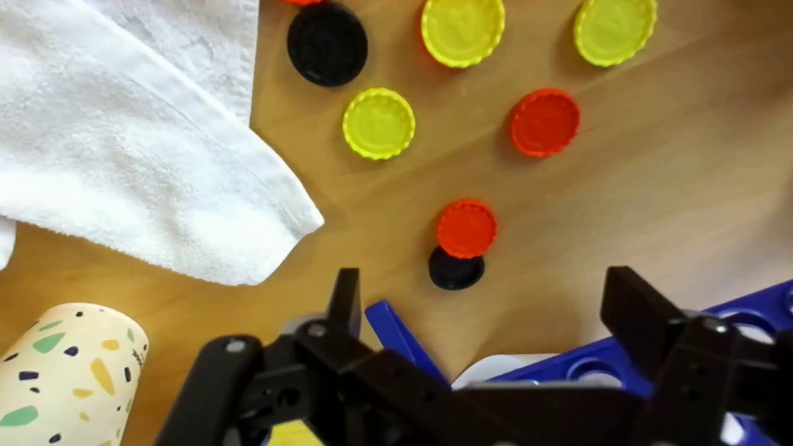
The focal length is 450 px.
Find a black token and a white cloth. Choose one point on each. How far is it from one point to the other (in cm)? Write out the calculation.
Black token: pixel (456, 271), depth ≈ 25.8 cm
White cloth: pixel (142, 142), depth ≈ 19.1 cm
Difference in the image plane ≈ 15.3 cm
Depth difference = 25.8 - 19.1 = 6.7 cm
Straight-line distance = √(difference in the image plane² + depth difference²) = √(15.3² + 6.7²) = 16.7 cm
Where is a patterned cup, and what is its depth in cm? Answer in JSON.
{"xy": [74, 371], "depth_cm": 22.5}
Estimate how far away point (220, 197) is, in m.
0.208
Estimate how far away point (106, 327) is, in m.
0.252
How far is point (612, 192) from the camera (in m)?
0.241
